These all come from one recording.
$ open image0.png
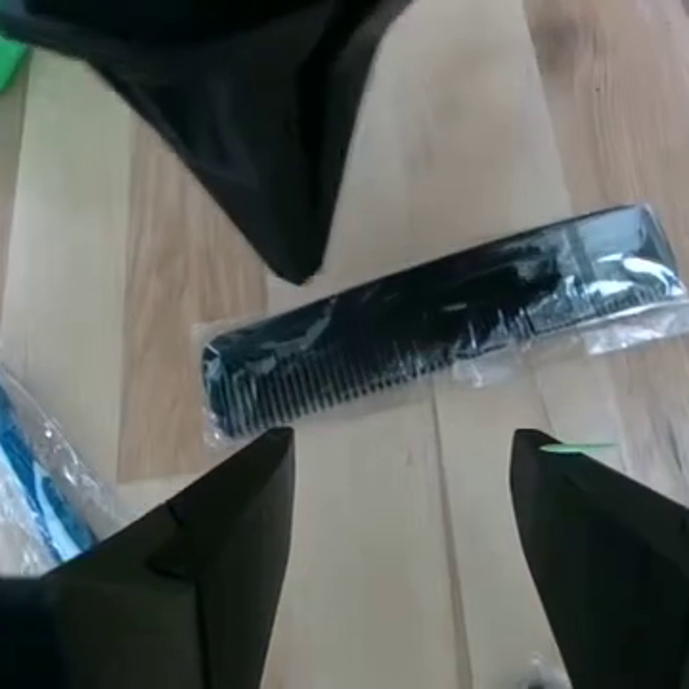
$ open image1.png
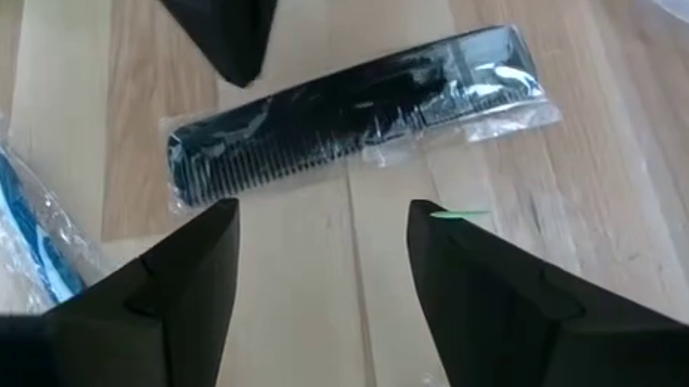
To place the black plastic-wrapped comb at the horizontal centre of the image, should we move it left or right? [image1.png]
Left
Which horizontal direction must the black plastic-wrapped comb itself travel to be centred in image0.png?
Left
